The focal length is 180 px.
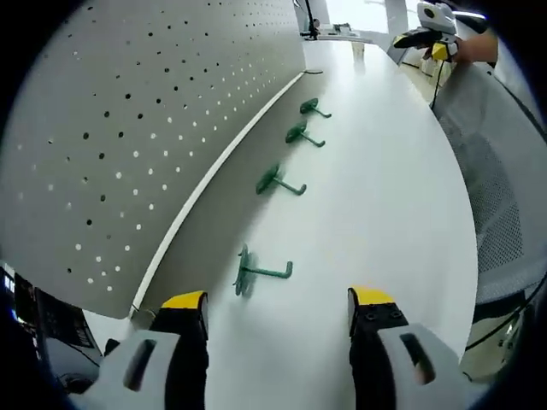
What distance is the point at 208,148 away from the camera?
0.708ft

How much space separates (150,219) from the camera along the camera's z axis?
6.24 inches

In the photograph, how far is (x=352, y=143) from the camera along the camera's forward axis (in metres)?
0.218

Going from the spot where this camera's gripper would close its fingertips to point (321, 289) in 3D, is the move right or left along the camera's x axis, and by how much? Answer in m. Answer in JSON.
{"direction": "right", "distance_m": 0.039}

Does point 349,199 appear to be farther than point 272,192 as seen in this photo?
No

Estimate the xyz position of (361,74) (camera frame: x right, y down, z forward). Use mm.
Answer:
(254, -401, 388)

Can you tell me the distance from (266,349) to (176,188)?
0.187m

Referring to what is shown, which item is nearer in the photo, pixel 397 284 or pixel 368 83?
pixel 397 284

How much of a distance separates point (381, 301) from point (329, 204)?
0.111 m

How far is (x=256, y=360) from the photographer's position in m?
0.108

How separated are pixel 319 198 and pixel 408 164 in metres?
0.134

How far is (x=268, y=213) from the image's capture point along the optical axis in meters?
0.183

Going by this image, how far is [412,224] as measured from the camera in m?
0.142

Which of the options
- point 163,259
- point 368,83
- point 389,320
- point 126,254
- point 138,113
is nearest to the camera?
point 389,320

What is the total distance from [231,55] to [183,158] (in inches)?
6.60

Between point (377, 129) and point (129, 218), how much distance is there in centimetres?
33.8

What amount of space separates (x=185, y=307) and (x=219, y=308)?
0.068m

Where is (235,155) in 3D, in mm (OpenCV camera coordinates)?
(-59, -75, 248)

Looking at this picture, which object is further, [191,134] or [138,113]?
[191,134]

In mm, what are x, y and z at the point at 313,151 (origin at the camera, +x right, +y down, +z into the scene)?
(47, -73, 221)

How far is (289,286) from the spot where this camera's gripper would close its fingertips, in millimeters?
25

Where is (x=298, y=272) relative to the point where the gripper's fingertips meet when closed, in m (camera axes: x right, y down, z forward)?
(0.021, 0.003, 0.021)

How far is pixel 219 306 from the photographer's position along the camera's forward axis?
14.0 cm

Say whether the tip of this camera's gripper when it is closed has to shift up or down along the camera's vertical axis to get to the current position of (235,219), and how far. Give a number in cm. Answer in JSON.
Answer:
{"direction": "up", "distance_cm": 3.8}

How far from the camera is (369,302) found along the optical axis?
0.081 m

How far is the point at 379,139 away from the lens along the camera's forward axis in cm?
21.4

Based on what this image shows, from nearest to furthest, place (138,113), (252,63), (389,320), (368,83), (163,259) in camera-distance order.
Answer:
(389,320)
(138,113)
(163,259)
(252,63)
(368,83)
